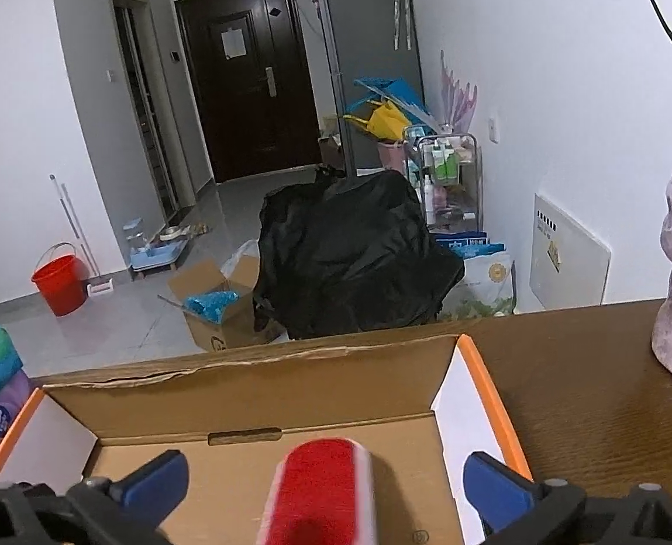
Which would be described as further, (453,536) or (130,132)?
(130,132)

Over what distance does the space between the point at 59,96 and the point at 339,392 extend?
8.441ft

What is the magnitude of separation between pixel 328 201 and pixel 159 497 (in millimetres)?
1259

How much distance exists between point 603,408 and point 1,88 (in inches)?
118.23

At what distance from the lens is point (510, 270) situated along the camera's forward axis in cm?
145.2

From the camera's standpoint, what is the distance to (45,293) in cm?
223.7

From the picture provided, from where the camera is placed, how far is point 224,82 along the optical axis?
157.60 inches

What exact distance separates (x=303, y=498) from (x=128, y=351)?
1.919 metres

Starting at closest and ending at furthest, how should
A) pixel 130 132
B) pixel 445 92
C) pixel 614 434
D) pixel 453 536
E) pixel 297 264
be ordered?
1. pixel 453 536
2. pixel 614 434
3. pixel 297 264
4. pixel 445 92
5. pixel 130 132

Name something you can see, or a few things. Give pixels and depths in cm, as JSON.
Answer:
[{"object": "open cardboard box", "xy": [245, 393], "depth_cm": 28.4}, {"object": "red lint brush", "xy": [318, 507], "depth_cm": 18.5}]

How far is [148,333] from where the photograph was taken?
194.4 cm

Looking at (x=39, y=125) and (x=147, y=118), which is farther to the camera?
(x=147, y=118)

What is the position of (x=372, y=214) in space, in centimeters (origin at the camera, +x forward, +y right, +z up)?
(131.4, 10.9, 17.9)

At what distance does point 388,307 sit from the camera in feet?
3.956

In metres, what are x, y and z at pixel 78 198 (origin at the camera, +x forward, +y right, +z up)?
(2.259, -1.513, 0.507)

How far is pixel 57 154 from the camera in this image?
2.121 m

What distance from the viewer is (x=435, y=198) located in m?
1.745

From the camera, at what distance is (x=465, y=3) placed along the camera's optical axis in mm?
1446
